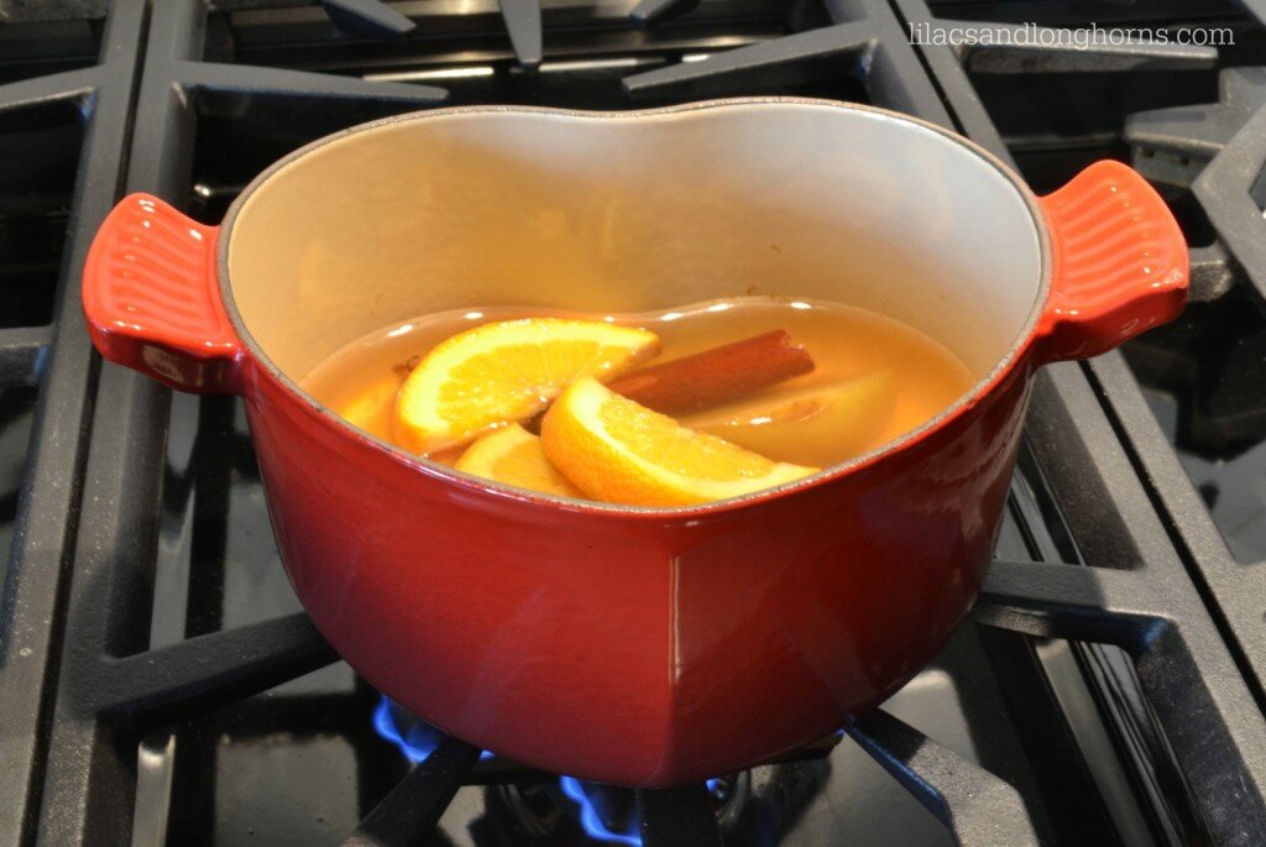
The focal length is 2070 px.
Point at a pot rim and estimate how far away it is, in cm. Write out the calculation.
Position in the image: (621, 508)
Endpoints: (228, 312), (1039, 318)
Size in the image = √((1039 − 228)² + (318 − 312)²) = 811 px
Physical size ≈ 18.5 cm
Distance from the camera = focal length × physical size / size in the image = 2070 × 18.5 / 811 = 47.2 cm
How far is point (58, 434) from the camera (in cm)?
58.8
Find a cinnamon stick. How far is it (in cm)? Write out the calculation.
Position in the image: (716, 375)
Endpoints: (612, 390), (806, 353)
Size in the image = √((806 − 612)² + (390 − 353)²) = 197 px
Physical size ≈ 5.9 cm
Distance from the camera = focal length × physical size / size in the image = 2070 × 5.9 / 197 = 62.0 cm
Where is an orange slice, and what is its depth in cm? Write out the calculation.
Position in the image: (647, 454)
Endpoints: (540, 425), (814, 471)
Size in the image = √((814 − 540)² + (471 − 425)²) = 278 px
Physical size ≈ 7.2 cm
Distance from the camera = focal length × physical size / size in the image = 2070 × 7.2 / 278 = 53.6 cm
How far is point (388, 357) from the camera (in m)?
0.630
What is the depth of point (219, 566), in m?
0.625
